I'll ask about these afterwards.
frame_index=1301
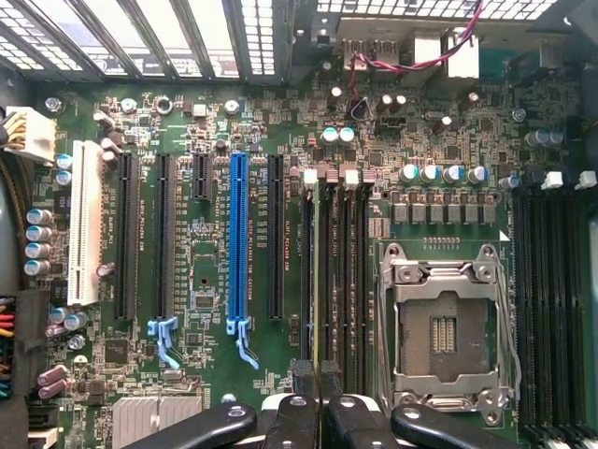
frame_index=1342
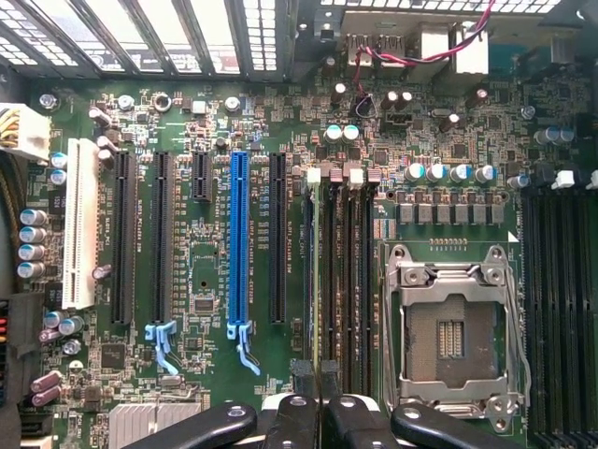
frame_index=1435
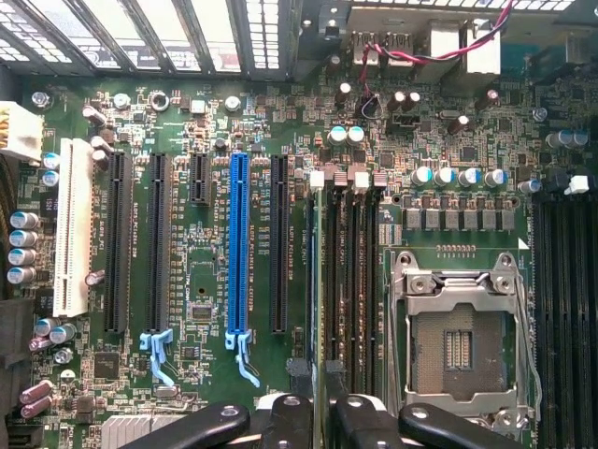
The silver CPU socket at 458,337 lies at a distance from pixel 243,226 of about 12.9 centimetres.
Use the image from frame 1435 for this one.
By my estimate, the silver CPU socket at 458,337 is 19.6 centimetres from the camera.
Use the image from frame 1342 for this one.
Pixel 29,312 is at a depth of 18.2 centimetres.
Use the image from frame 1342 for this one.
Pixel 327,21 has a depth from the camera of 18.2 centimetres.
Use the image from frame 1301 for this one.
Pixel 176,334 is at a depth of 20.5 centimetres.
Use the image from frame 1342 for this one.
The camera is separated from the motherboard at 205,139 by 20.5 centimetres.
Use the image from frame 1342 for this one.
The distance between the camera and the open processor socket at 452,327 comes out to 20.4 centimetres.
